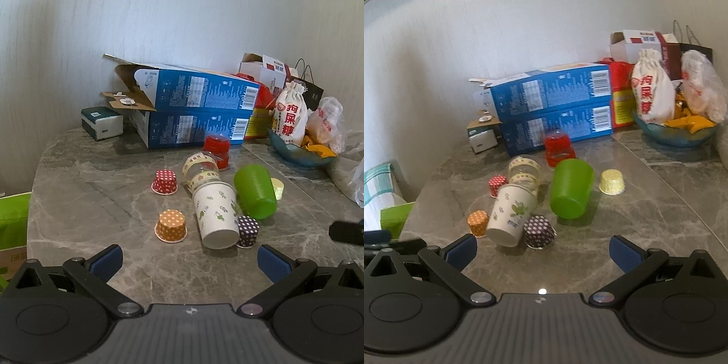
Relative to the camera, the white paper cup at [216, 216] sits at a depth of 274mm.
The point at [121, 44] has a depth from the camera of 542mm.
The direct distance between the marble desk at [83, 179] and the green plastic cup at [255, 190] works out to 331mm.
